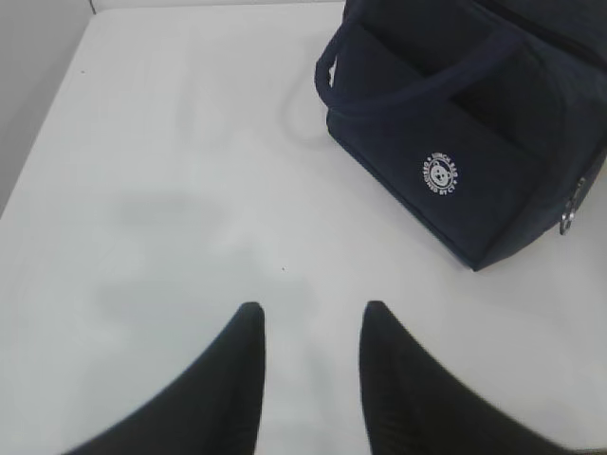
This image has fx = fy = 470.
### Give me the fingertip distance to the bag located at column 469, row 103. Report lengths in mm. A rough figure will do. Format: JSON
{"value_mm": 250}

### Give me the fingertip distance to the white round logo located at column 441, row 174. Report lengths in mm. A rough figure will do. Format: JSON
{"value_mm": 278}

